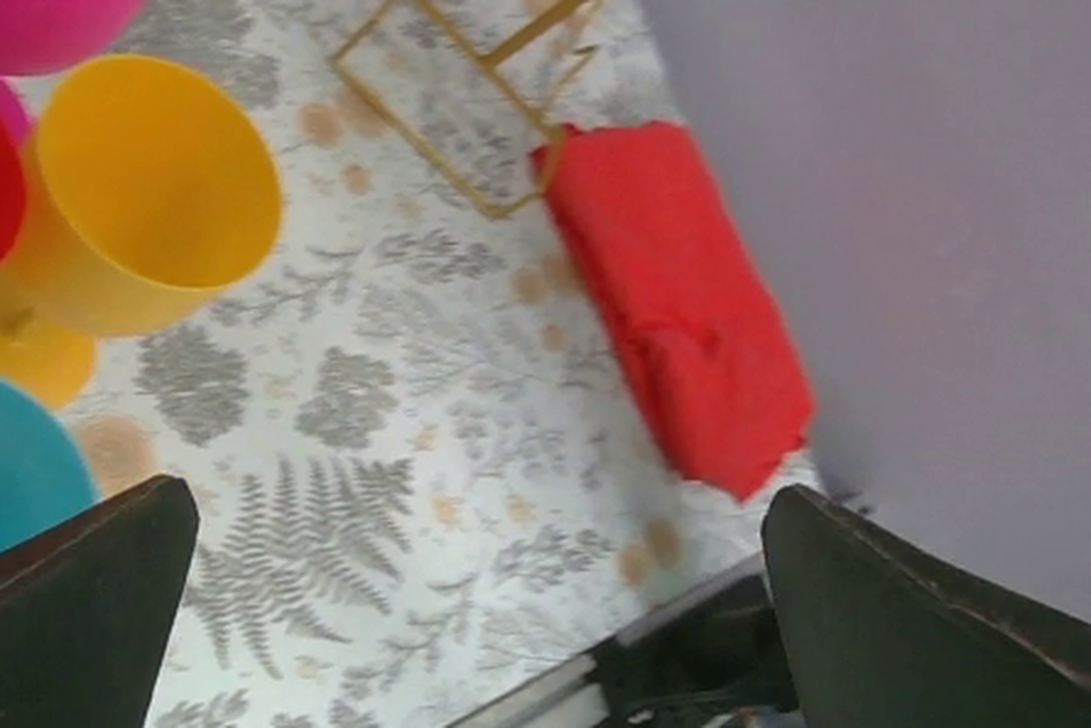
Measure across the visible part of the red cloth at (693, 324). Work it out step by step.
Real size: about 30.5 cm
Edge pixels: (606, 129), (764, 483)
Size in pixels = sqrt((764 - 606)^2 + (483 - 129)^2) = 388 px
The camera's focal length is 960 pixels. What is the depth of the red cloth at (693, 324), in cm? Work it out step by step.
Distance = focal length * real size / size in pixels = 960 * 30.5 / 388 = 75.5 cm
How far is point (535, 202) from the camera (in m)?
0.697
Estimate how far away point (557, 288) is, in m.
0.685
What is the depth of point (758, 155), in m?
0.896
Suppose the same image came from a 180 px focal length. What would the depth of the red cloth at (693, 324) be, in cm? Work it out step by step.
Distance = focal length * real size / size in pixels = 180 * 30.5 / 388 = 14.1 cm
